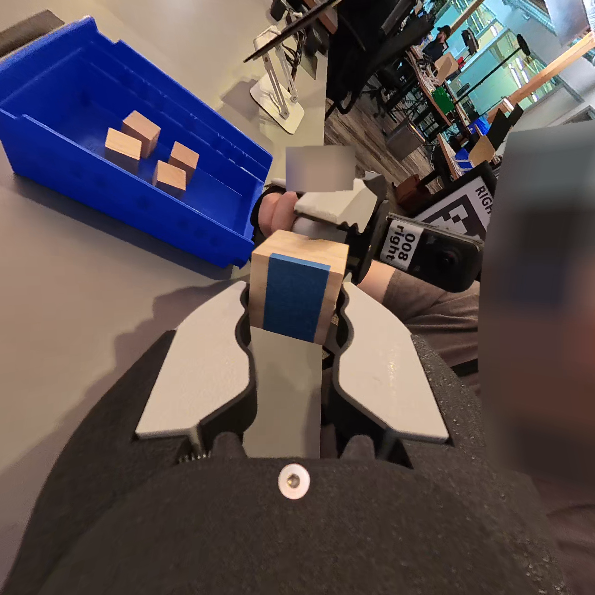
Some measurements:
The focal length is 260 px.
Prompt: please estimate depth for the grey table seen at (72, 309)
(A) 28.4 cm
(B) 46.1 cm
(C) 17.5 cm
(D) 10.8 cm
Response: A

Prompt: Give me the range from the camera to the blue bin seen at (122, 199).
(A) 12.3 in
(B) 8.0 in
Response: A

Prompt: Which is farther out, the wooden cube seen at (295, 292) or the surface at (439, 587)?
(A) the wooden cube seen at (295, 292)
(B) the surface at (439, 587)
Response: A

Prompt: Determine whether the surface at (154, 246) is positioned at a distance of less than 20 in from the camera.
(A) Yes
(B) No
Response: A

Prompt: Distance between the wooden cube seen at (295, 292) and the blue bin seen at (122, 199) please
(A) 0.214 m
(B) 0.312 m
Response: B

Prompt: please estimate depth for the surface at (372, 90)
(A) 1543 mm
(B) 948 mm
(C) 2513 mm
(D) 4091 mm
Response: D

